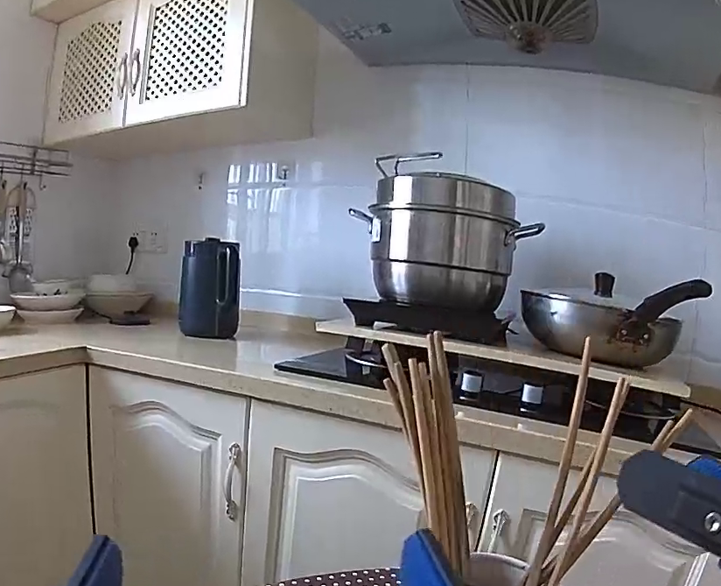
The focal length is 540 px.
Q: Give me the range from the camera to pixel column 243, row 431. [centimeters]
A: About 86.1 centimeters.
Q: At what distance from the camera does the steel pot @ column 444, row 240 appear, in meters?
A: Close to 0.947 meters.
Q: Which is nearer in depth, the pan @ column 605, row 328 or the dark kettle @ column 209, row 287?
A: The nearer one is the pan.
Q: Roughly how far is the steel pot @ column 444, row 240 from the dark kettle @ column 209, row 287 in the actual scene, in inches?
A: Best guess: 21.9 inches.
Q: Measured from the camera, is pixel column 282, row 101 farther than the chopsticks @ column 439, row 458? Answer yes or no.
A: Yes.
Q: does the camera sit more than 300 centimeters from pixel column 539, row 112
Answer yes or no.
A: No.
